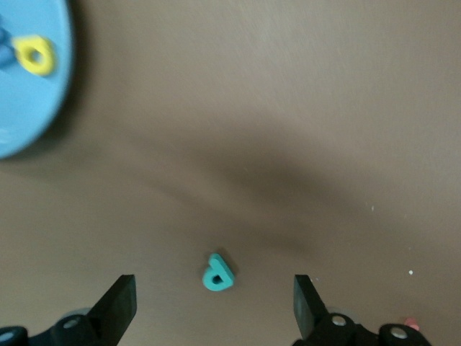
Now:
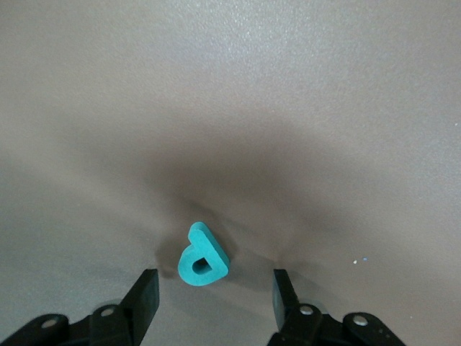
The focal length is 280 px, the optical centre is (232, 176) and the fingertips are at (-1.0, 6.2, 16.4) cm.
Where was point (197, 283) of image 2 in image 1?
[214, 289]
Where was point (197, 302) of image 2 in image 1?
[214, 300]
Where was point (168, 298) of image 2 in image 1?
[196, 297]
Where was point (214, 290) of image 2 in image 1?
[224, 294]
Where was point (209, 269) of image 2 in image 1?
[221, 281]
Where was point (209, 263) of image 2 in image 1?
[221, 278]
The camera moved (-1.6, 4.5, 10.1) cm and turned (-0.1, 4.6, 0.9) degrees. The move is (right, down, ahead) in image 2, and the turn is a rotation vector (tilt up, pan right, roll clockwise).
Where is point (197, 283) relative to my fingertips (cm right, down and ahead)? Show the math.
In image 1: (214, 289)
Lens distortion: small
Corrected for the turn = (214, 289) rotated by (0.1, -4.6, -0.9) degrees = (193, 290)
Disparity in y = 290 - 283 = 7 px, too small to triangulate
Depth by eye: about 15.0 cm
Right of the camera = (x - centre x) * depth / focal length = (197 - 232) * 15.0 / 280 = -1.9 cm
Down from the camera = (y - centre y) * depth / focal length = (283 - 176) * 15.0 / 280 = 5.7 cm
From the fingertips = (right, down, depth) - fingertips = (-1.9, 5.7, 15.0) - (-1.0, 6.2, 16.4) = (-0.9, -0.5, -1.4) cm
Between the fingers? yes
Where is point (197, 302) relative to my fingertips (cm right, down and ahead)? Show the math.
In image 1: (214, 300)
Lens distortion: small
Corrected for the turn = (214, 300) rotated by (0.1, -4.6, -0.9) degrees = (193, 301)
Disparity in x = 193 - 197 = -4 px, too small to triangulate
Depth by eye: about 16.2 cm
Right of the camera = (x - centre x) * depth / focal length = (197 - 232) * 16.2 / 280 = -2.0 cm
Down from the camera = (y - centre y) * depth / focal length = (302 - 176) * 16.2 / 280 = 7.3 cm
From the fingertips = (right, down, depth) - fingertips = (-2.0, 7.3, 16.2) - (-1.0, 6.2, 16.4) = (-1.0, 1.1, -0.2) cm
Between the fingers? maybe
